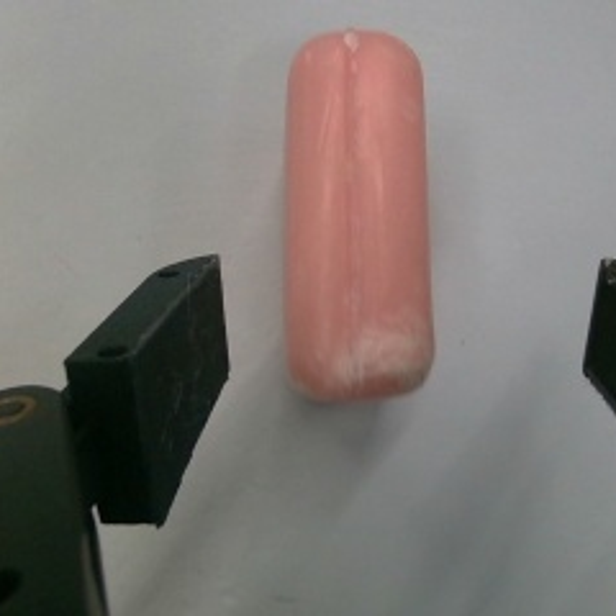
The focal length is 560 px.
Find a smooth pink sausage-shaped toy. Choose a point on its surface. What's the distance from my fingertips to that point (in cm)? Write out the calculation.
Where the fingertips would meet: pixel (397, 284), depth ≈ 10.8 cm
Smooth pink sausage-shaped toy: pixel (358, 293), depth ≈ 10.6 cm
Ahead = object depth - fingertip depth = 10.6 - 10.8 = -0.2 cm
Right of the fingertips ≈ -0.7 cm
Down from the fingertips ≈ 0.2 cm
Distance = √(ahead² + right² + down²) = √((-0.2)² + (-0.7)² + 0.2²) = 0.8 cm
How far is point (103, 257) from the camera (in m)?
0.152
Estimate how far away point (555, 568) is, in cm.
15.7
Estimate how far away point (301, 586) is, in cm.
14.6
